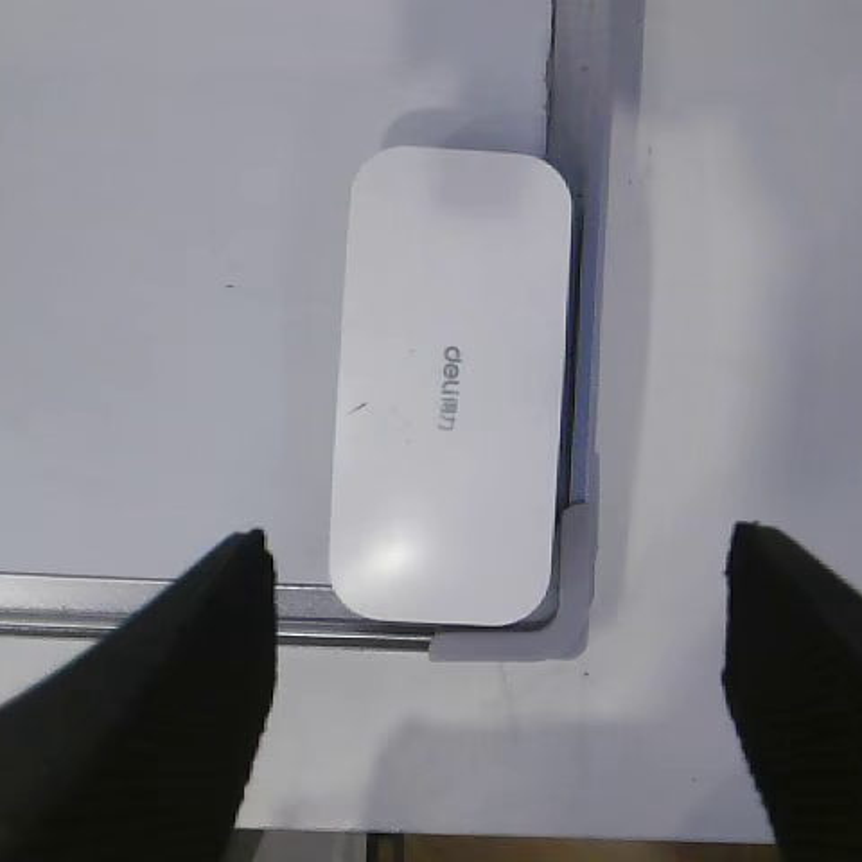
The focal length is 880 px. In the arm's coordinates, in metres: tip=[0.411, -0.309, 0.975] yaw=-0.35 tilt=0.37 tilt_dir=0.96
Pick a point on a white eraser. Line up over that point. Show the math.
White eraser: at (453, 354)
Going straight down, the gripper lands at: (445, 462)
Gap right in the image ~ 0.002 m
Gap up in the image ~ 0.029 m
Image right, in the arm's axes = (cos(yaw), sin(yaw)) = (cos(-0.35), sin(-0.35)) = (0.939, -0.343)
Image up, in the arm's axes = (-sin(yaw), cos(yaw)) = (0.343, 0.939)
Move = gap right * image right + gap up * image up = 0.002 * (0.939, -0.343) + 0.029 * (0.343, 0.939) = (0.012, 0.027) m
Goal = tip + move = (0.411, -0.309) + (0.012, 0.027) = (0.423, -0.282) m
Distance to move = sqrt(0.012**2 + 0.027**2) = 0.030 m
Lined up to begin with (within 0.02 m)? 0.030 >= 0.02, so no
